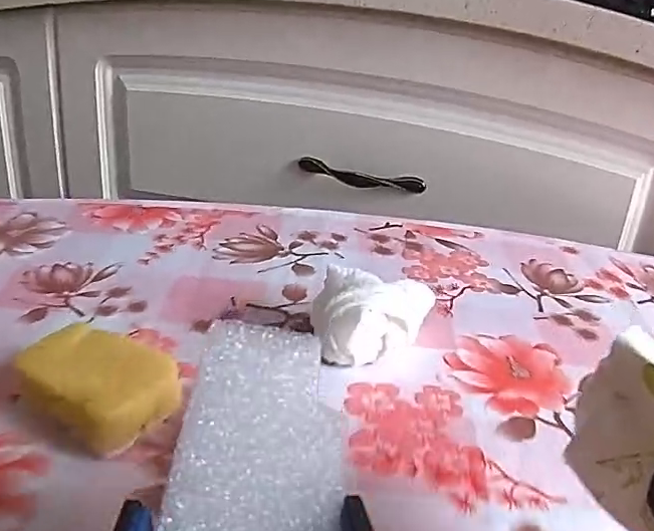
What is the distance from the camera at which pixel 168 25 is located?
60.4 cm

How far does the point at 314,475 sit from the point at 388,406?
0.587 ft

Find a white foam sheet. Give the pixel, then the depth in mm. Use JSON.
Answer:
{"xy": [247, 499], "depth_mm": 109}

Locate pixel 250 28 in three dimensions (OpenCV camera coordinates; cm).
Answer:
(-6.9, -23.7, 58.2)

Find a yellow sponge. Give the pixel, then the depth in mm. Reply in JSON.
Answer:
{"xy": [95, 389], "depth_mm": 235}

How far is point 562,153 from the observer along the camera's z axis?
1.819ft

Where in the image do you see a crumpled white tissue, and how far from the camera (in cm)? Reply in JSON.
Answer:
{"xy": [363, 314], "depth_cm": 29.7}

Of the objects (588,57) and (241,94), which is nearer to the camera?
(588,57)

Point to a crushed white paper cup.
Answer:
(639, 410)

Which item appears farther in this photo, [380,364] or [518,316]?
[518,316]

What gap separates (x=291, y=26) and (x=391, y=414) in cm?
42.0

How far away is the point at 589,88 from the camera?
1.692 ft

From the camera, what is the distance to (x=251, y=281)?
1.279 ft

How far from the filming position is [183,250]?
1.382 feet

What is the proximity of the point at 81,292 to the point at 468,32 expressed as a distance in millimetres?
398

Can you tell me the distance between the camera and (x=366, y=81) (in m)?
0.583

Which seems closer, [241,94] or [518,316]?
[518,316]

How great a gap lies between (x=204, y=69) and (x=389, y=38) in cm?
19.7

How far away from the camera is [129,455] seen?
244mm

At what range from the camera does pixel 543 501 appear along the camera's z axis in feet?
0.801

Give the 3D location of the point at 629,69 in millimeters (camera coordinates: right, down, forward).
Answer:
(274, -184, 494)
